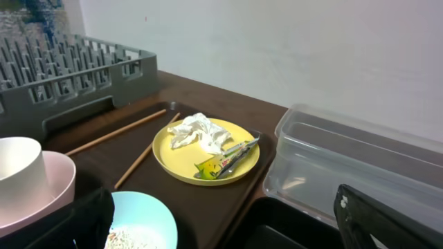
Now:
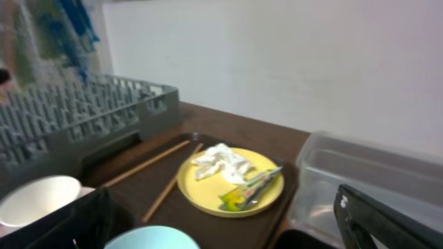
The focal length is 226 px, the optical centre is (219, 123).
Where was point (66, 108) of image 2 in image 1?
[26, 66]
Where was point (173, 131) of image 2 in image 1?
[149, 99]
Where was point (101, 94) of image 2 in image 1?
[69, 54]
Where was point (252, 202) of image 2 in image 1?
[227, 171]
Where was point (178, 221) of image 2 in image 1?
[151, 188]
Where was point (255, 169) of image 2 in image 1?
[232, 139]
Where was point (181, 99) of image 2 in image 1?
[158, 68]
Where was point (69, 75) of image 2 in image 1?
[31, 31]
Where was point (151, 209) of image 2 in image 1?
[123, 175]
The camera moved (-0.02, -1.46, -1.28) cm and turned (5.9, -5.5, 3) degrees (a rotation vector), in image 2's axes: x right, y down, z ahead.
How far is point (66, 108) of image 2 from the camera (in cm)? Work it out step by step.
Same point in image 1: (26, 66)
Lens distortion: small
Without the rotation = (26, 66) rotated by (-5.9, 5.5, -3) degrees = (62, 102)
Shift in y = 102 - 108 = -6 px, too small to triangulate
Estimated depth ≈ 67.5 cm
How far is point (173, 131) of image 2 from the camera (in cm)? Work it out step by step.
Same point in image 1: (149, 99)
Lens distortion: small
Without the rotation = (149, 99) rotated by (-5.9, 5.5, -3) degrees = (172, 126)
Shift in y = 126 - 131 = -5 px, too small to triangulate
Estimated depth ≈ 61.0 cm
